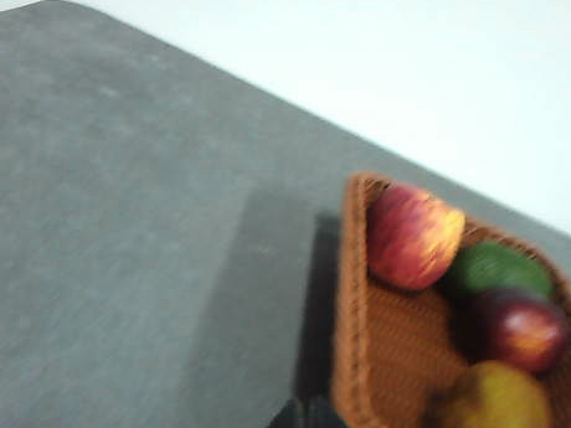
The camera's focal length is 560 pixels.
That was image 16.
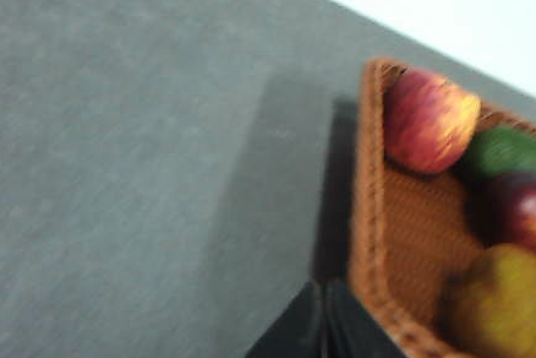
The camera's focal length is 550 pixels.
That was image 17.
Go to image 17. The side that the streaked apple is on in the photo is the right.
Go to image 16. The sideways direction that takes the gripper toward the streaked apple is right.
